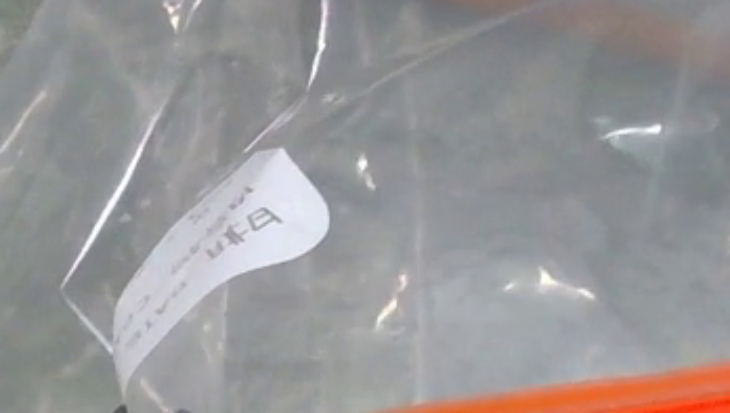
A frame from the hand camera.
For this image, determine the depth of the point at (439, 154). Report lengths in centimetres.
approx. 42.1 centimetres
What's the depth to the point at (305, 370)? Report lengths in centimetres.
approx. 34.9 centimetres
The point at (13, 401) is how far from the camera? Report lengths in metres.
approx. 0.296 metres
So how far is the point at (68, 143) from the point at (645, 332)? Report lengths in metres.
approx. 0.263 metres
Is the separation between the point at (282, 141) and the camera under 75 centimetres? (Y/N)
Y
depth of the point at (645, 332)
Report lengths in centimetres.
approx. 42.6 centimetres
